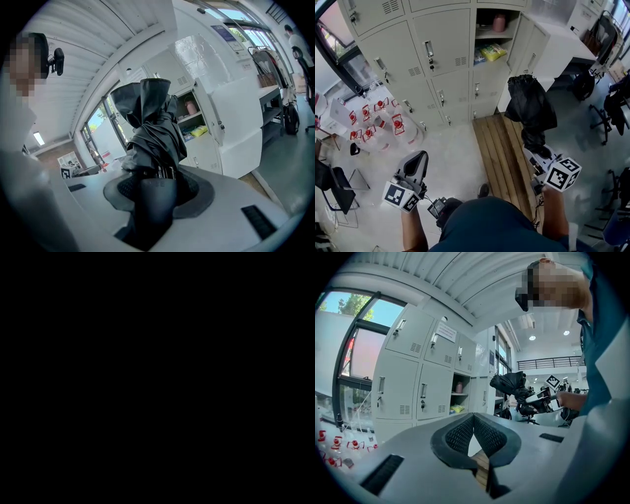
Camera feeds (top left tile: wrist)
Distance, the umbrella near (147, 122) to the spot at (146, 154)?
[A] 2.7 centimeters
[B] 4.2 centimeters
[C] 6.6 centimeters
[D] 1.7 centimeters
[B]
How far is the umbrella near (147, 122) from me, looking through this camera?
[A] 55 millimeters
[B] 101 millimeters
[B]
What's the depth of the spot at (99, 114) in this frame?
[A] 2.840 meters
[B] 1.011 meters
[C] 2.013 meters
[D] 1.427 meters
[C]
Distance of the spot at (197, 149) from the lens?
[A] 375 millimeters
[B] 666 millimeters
[B]
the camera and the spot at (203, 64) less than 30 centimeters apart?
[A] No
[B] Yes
[A]
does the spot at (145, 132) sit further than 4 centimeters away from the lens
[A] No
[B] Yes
[B]
